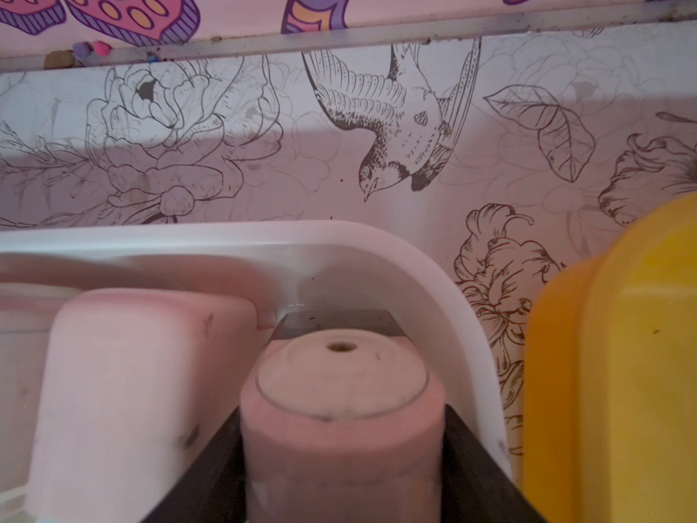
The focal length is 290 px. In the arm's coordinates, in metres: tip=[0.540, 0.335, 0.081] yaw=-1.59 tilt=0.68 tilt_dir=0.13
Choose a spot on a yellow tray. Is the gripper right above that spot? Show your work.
Yellow tray: at (647, 342)
Going straight down, the gripper lands at: (359, 385)
Gap right in the image ~ 0.138 m
Gap up in the image ~ 0.023 m
Image right, in the arm's axes = (cos(yaw), sin(yaw)) = (cos(-1.59), sin(-1.59)) = (-0.019, -1.000)
Image up, in the arm's axes = (-sin(yaw), cos(yaw)) = (1.000, -0.019)
Move = gap right * image right + gap up * image up = 0.138 * (-0.019, -1.000) + 0.023 * (1.000, -0.019) = (0.020, -0.138) m
New position = tip + move = (0.540, 0.335) + (0.020, -0.138) = (0.560, 0.197) m
Length of the move = sqrt(0.020**2 + (-0.138)**2) = 0.139 m
Lined up (within 0.02 m)? 0.139 >= 0.02, so no
